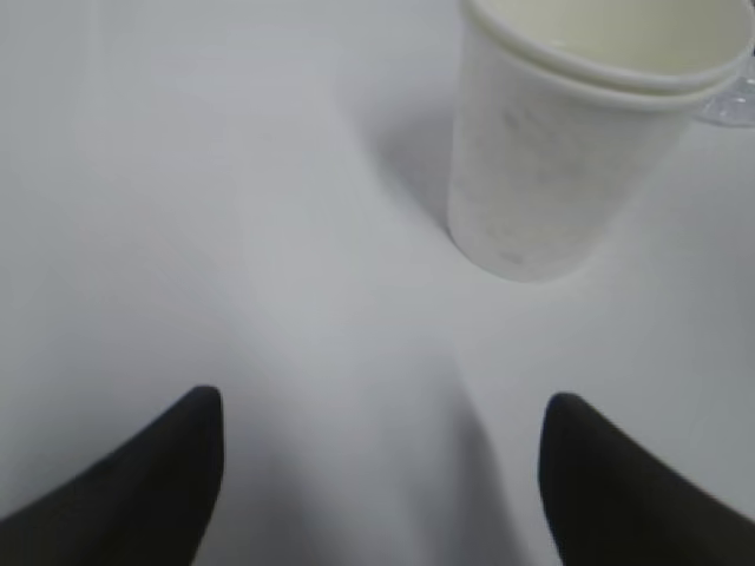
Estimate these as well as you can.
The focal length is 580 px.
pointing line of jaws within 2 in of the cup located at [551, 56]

no

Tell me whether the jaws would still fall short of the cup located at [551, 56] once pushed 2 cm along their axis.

yes

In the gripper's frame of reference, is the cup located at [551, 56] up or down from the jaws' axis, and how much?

2.7 in up

